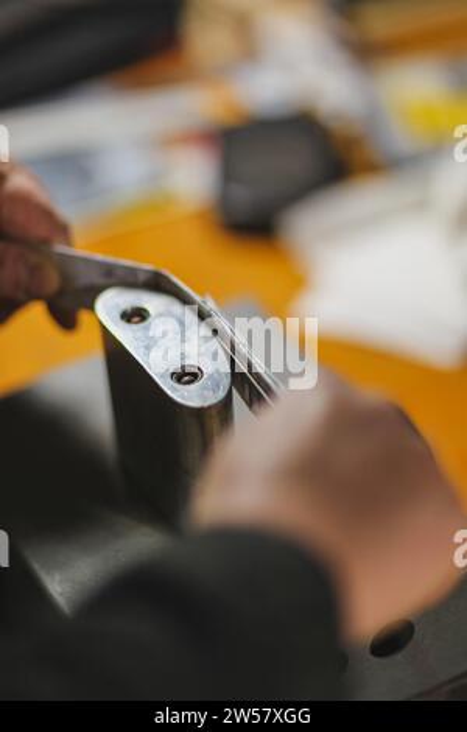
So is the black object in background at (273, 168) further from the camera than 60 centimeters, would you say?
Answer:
Yes
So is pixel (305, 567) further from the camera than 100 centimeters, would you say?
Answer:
No
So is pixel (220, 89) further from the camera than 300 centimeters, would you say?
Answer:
No
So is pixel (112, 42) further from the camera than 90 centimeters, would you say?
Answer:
Yes
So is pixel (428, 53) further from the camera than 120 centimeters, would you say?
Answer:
Yes
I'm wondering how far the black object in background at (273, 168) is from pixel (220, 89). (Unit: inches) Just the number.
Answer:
8.1
